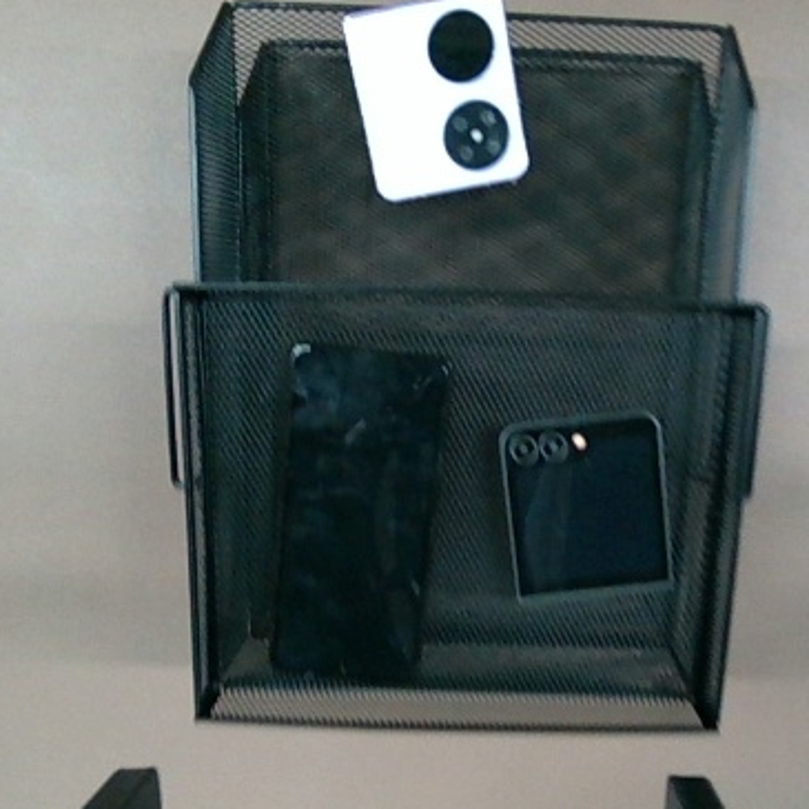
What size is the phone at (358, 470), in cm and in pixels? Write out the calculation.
Actual size ≈ 15.3 cm
Edges: (338, 674), (371, 350)
Apparent size = √((371 - 338)² + (674 - 350)²) = 326 px
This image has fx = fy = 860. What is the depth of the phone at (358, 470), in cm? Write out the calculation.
Depth = focal length × actual size / apparent size = 860 × 15.3 / 326 = 40.4 cm
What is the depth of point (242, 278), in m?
0.44
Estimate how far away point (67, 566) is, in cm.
54.0
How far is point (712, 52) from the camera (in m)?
0.44
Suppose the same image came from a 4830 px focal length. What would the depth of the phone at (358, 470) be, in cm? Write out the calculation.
Depth = focal length × actual size / apparent size = 4830 × 15.3 / 326 = 226.7 cm
